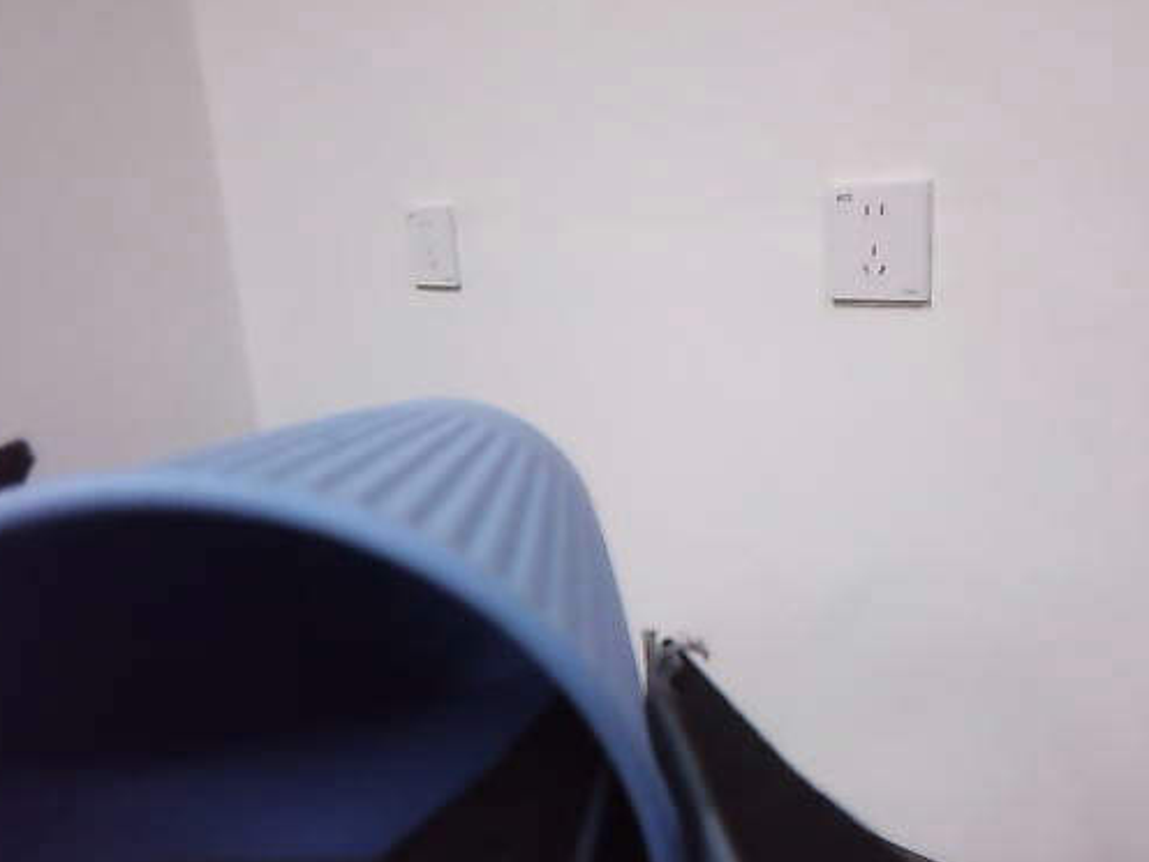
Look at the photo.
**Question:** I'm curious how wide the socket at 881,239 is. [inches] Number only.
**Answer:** 3.1

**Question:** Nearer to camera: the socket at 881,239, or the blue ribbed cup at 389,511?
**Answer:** blue ribbed cup

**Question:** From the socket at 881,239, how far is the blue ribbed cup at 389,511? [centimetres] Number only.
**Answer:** 69.9

